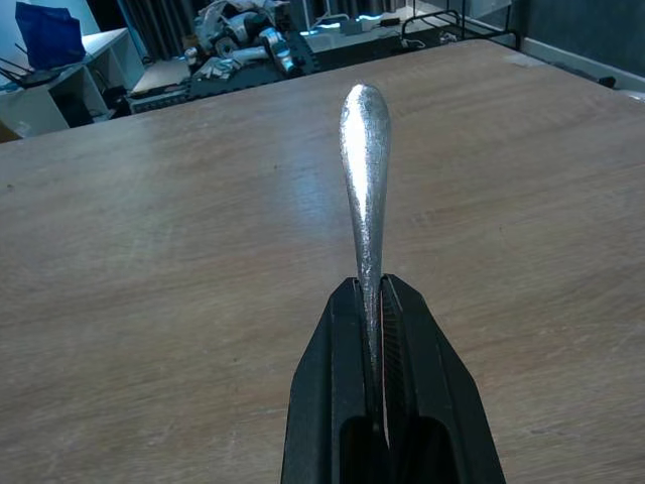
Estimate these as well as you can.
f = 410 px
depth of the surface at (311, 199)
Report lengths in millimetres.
From the lens, the surface at (311, 199) is about 306 mm away.
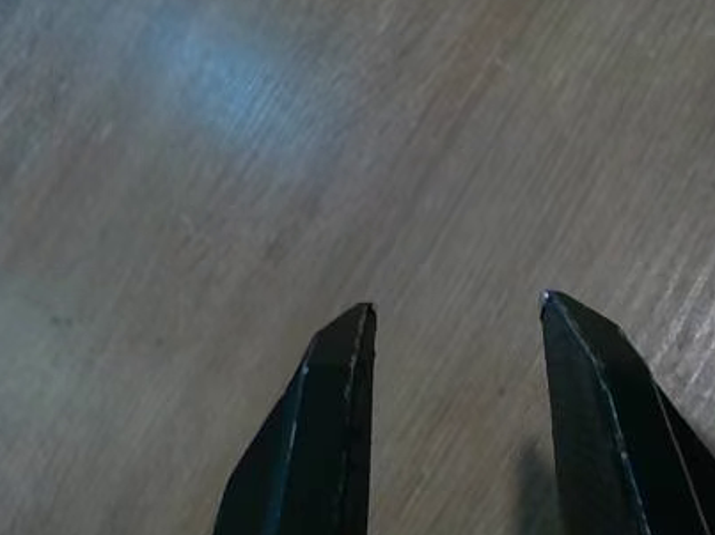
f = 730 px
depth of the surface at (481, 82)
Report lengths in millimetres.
From the lens, the surface at (481, 82) is about 208 mm away.
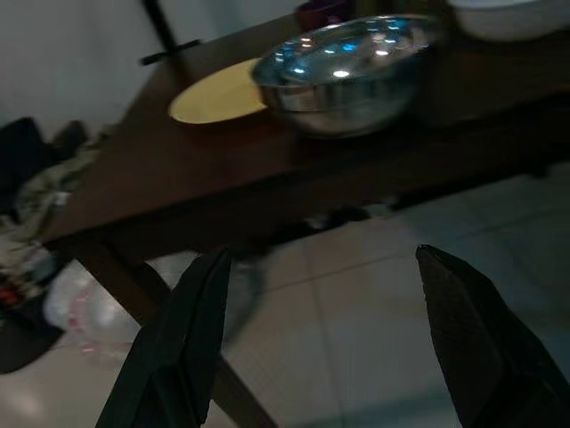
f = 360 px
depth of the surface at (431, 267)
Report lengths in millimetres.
From the lens, the surface at (431, 267) is about 100 mm away.
